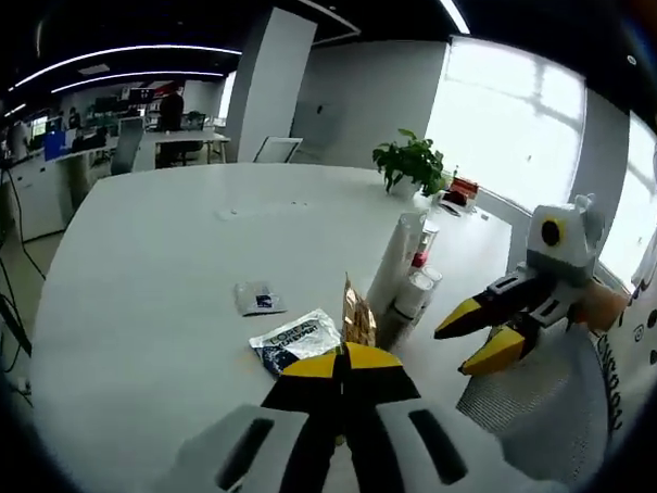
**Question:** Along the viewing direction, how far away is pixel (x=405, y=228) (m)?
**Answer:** 0.193 m.

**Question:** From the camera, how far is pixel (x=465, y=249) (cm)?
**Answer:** 68.6 cm.

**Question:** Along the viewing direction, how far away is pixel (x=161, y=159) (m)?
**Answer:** 2.424 m.

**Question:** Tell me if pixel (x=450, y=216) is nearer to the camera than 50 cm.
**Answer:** No.

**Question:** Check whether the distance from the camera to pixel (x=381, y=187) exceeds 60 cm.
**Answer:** Yes.

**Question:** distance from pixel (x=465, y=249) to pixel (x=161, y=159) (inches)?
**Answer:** 139.3 in.

